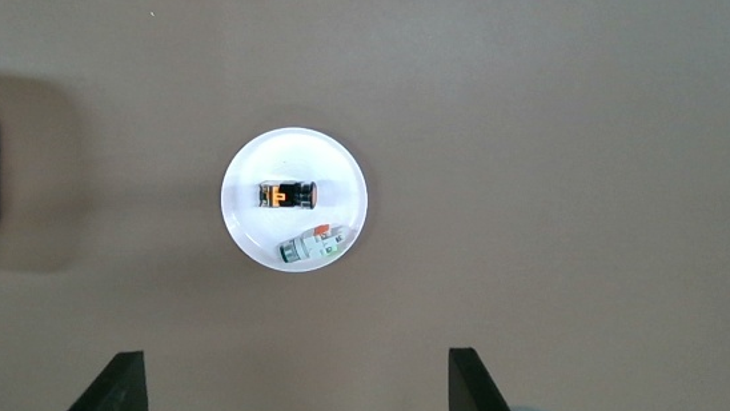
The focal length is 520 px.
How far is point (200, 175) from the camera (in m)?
0.667
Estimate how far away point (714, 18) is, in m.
0.627
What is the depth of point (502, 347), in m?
0.690
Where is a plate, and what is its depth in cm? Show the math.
Pixel: (291, 152)
Endpoints: (221, 200), (366, 200)
Span in the image = 366 - 221 = 145 px
Physical span: about 18.4 cm
Distance from the camera = focal length * physical span / span in the image = 520 * 18.4 / 145 = 66.0 cm
